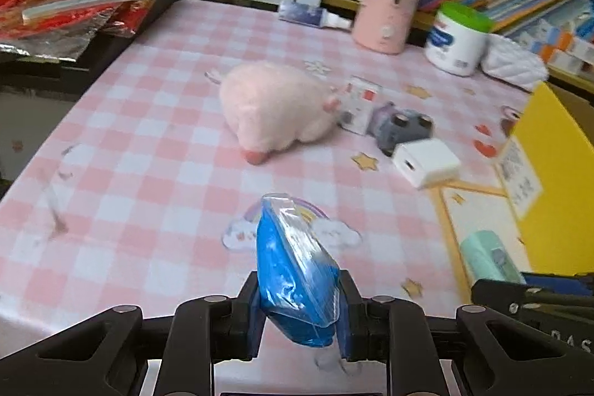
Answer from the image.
### Cutting away the image from the top down, is the blue plastic packet at (294, 270) gone before the pink plush toy at (277, 110)?
no

### If the arm drove the camera straight at either of the blue plastic packet at (294, 270) or the spray bottle at (313, 14) at the same speed, which would leave more time to stop before impact?
the spray bottle

### To crop the pink plush toy at (277, 110) out of this picture while leaving the white charger block at (426, 163) in, which edge, right or left, should the crop come from?
left

### Sorting items by how far they are from the camera, farthest first, does the pink plush toy at (277, 110) come after the blue plastic packet at (294, 270)?
no

### Cropping slivers off the image's upper edge, which object is lost sooner, the spray bottle at (313, 14) or the blue plastic packet at (294, 270)?
the spray bottle

### A tray lid slides in from the camera's right side. Which is hidden first: the grey toy at (402, 127) or the pink plush toy at (277, 110)?
the grey toy

